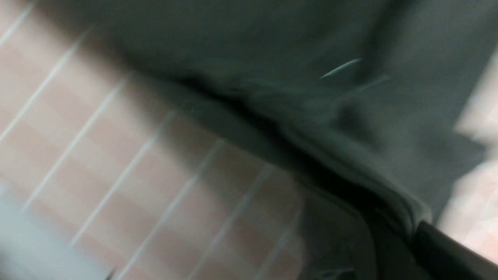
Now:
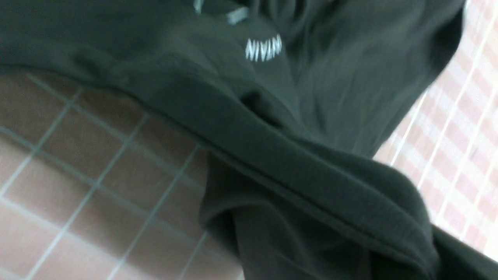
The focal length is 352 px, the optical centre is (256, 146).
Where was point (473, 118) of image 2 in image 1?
out of view
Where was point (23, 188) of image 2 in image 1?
[219, 162]
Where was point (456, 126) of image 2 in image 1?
out of view
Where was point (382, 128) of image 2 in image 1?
out of view
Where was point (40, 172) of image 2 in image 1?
[232, 149]
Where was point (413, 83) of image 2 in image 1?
out of view
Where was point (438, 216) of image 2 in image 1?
out of view
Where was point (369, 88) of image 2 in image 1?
out of view
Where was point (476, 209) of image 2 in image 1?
out of view
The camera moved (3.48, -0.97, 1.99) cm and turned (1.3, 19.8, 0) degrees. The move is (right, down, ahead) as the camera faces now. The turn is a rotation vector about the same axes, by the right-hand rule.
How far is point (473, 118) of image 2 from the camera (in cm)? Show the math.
Same point in image 1: out of view, so can't triangulate
Depth by eye ≈ 46.0 cm
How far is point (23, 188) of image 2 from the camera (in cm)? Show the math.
Same point in image 1: (219, 162)
Lens distortion: small
Corrected for the turn = (219, 162) rotated by (-1.3, -19.8, 0) degrees = (86, 172)
Parallax in x = 86 - 23 = 63 px
Pixels from centre = 86 - 256 = -170 px
Depth = (focal length * move right - pixels from centre * move ahead) / parallax = (352 * 3.48 - (-170) * 1.99) / 63 = (1224.96 - (-338.3)) / 63 = 1563.26 / 63 = 24.8 cm
